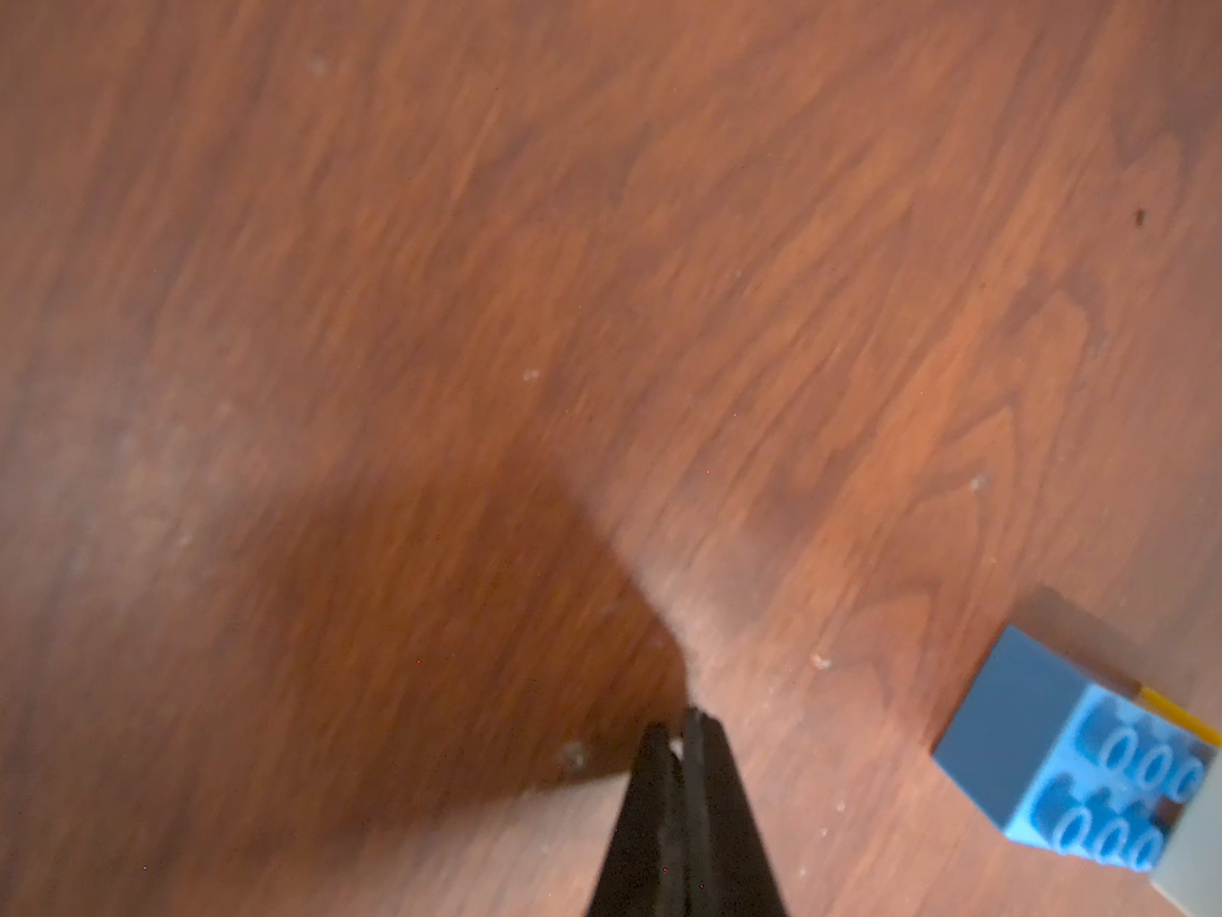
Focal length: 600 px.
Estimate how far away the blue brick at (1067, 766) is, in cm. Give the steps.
Actual size ≈ 3.1 cm
Edges: (1021, 843), (1113, 691)
Size in pixels = √((1113 − 1021)² + (843 − 691)²) = 178 px
Depth = focal length × actual size / size in pixels = 600 × 3.1 / 178 = 10.4 cm
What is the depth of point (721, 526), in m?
0.09
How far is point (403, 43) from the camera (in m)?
0.06
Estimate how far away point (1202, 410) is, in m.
0.13
